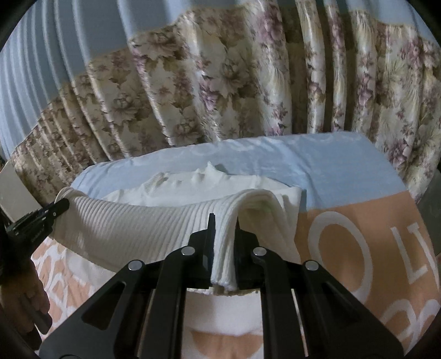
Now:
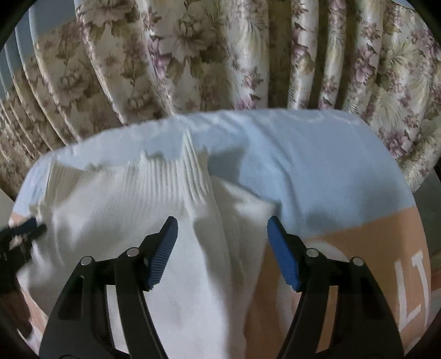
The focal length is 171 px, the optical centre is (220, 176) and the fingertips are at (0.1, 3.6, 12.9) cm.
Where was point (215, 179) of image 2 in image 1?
[263, 178]
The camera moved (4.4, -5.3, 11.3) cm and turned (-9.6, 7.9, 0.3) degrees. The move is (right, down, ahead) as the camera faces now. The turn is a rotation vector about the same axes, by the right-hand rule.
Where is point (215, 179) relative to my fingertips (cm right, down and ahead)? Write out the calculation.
Match in image 1: (263, 178)
Lens distortion: small
Without the rotation = (263, 178) rotated by (9.6, -7.9, -0.3) degrees = (239, 149)
Disparity in y = 149 - 179 = -30 px
Pixels from centre = 149 - 176 = -27 px
Depth = (focal length * move down - pixels from centre * move ahead) / disparity = (171 * (-5.3) - (-27) * 11.3) / (-30) = (-906.3 - (-305.1)) / (-30) = -601.2 / (-30) = 20.0 cm
Right of the camera = (x - centre x) * depth / focal length = (215 - 220) * 20.0 / 171 = -0.6 cm
Down from the camera = (y - centre y) * depth / focal length = (179 - 176) * 20.0 / 171 = 0.4 cm
Offset = (right, down, depth) - fingertips = (-0.6, 0.4, 20.0) - (0.1, 3.6, 12.9) = (-0.7, -3.2, 7.1) cm
Would closing now pinch that exact spot? no
